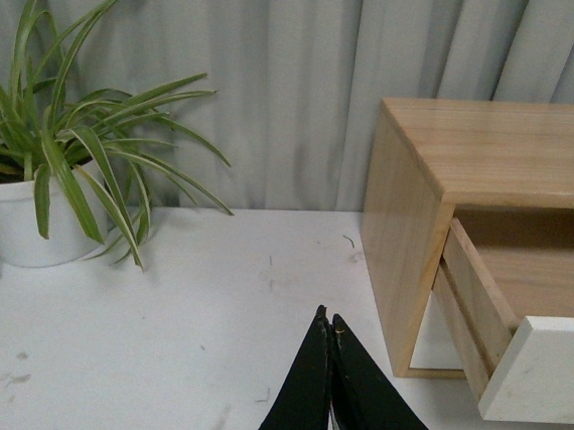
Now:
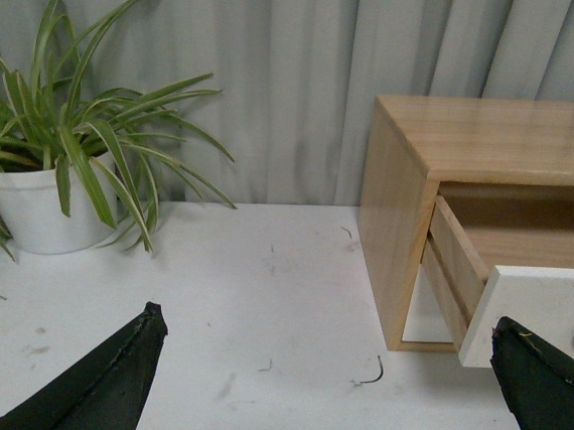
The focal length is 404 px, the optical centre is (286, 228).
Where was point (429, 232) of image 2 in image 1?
[442, 257]
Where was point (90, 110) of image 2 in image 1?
[75, 113]
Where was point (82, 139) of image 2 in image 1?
[67, 145]
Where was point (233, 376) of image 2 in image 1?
[227, 407]
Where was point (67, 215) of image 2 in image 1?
[45, 236]
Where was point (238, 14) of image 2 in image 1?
[233, 10]
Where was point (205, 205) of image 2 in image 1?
[200, 211]
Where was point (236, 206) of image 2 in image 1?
[232, 213]
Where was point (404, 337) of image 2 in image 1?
[412, 364]
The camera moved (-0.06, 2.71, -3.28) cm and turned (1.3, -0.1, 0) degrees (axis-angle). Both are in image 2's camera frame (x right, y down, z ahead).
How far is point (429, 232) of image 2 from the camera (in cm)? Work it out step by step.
In image 1: (442, 257)
Lens distortion: small
Corrected for the turn = (442, 257) rotated by (-1.3, 0.1, 0) degrees = (443, 266)
Parallax in y = 266 - 232 = 34 px
Pixels from centre = 266 - 228 = 38 px
Depth = (focal length · move down - pixels from centre · move ahead) / parallax = (404 · 2.71 - 38 · (-3.28)) / 34 = (1094.84 - (-124.64)) / 34 = 1219.48 / 34 = 35.9 cm
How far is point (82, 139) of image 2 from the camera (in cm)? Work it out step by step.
In image 1: (67, 145)
Lens distortion: small
Corrected for the turn = (67, 145) rotated by (-1.3, 0.1, 0) degrees = (69, 155)
Parallax in y = 155 - 139 = 16 px
Pixels from centre = 155 - 228 = -73 px
Depth = (focal length · move down - pixels from centre · move ahead) / parallax = (404 · 2.71 - (-73) · (-3.28)) / 16 = (1094.84 - 239.44) / 16 = 855.4 / 16 = 53.5 cm
